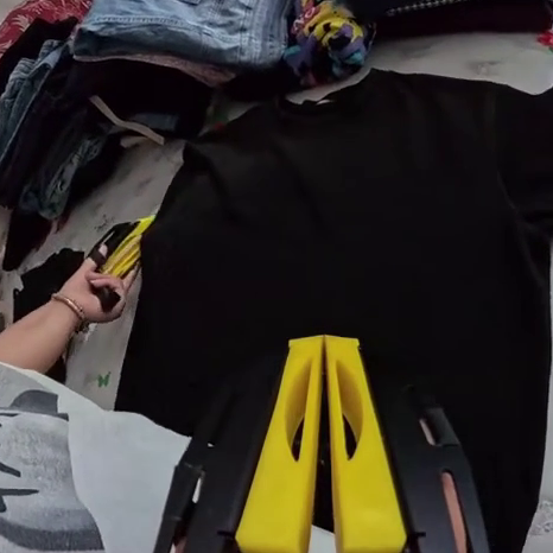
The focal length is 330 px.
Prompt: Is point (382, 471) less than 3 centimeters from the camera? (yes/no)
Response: no

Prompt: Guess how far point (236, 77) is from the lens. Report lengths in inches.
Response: Close to 23.3 inches.

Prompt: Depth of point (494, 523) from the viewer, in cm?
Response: The camera is 19.5 centimeters from point (494, 523).

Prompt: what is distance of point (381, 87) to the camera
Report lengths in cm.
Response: Approximately 45.8 centimeters.

